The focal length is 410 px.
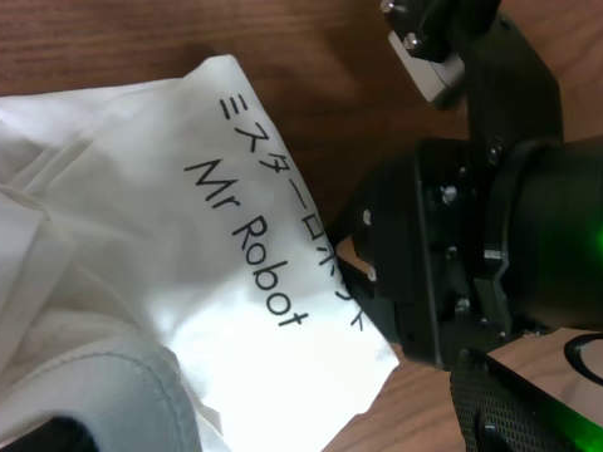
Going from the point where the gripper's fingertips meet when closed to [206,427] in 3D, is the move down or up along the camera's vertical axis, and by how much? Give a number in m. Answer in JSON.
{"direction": "down", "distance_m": 0.049}

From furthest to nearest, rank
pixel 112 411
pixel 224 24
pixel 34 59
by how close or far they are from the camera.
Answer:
pixel 224 24 → pixel 34 59 → pixel 112 411

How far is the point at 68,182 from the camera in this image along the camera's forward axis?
17.1 centimetres

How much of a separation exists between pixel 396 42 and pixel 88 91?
0.445ft

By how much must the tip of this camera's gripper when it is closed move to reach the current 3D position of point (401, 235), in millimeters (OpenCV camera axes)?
(26, -31, 22)

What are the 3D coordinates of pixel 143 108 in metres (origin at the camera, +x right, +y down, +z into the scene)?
(-0.068, -0.051, 0.178)

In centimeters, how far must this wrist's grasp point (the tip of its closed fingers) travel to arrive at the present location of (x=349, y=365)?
8.5

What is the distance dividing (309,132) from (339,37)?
6.9 cm

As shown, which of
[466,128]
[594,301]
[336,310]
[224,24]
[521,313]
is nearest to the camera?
[594,301]

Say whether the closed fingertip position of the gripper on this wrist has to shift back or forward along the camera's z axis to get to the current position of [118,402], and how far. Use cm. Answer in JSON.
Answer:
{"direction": "back", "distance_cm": 1.8}

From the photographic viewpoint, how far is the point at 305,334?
0.168 metres

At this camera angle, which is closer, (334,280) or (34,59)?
(334,280)

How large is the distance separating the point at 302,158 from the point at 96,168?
0.103 m

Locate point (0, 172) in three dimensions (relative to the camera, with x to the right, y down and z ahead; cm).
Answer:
(-12.5, -2.2, 17.3)

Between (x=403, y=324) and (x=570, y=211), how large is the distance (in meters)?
0.053

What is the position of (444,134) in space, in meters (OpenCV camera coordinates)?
(0.092, -0.059, 0.259)

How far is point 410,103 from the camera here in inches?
10.09

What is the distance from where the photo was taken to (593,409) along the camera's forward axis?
0.823 ft

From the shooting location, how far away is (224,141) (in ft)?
0.572

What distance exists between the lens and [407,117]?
25.4 cm

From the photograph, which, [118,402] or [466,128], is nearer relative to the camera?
[118,402]

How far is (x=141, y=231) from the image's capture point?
17.0cm

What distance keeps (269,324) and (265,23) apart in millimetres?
174

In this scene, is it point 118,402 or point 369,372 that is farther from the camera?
point 369,372

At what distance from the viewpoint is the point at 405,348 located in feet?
0.392

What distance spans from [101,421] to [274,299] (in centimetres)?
9.7

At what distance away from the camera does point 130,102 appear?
180mm
